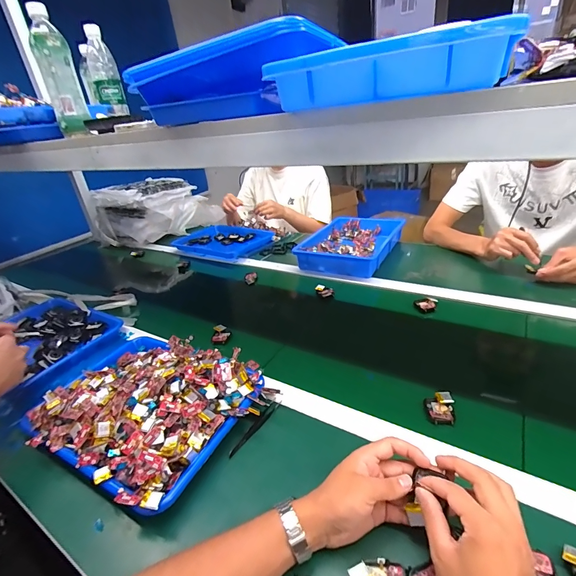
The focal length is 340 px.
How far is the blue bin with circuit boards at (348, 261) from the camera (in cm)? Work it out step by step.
Edge pixels: (292, 248), (392, 250)
True span across the line of sight ≈ 31.7 cm
Span in the image = √((392 - 292)² + (250 - 248)²) = 100 px
Distance from the camera = focal length × true span / span in the image = 340 × 31.7 / 100 = 107.8 cm
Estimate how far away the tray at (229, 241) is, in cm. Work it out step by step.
Edge pixels: (176, 238), (265, 247)
True span across the line of sight ≈ 33.6 cm
Span in the image = √((265 - 176)² + (247 - 238)²) = 89 px
Distance from the camera = focal length × true span / span in the image = 340 × 33.6 / 89 = 128.4 cm
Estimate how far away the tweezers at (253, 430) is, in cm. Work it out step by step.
Edge pixels: (275, 402), (229, 458)
True span across the line of sight ≈ 11.1 cm
Span in the image = √((275 - 229)² + (458 - 402)²) = 72 px
Distance from the camera = focal length × true span / span in the image = 340 × 11.1 / 72 = 52.4 cm
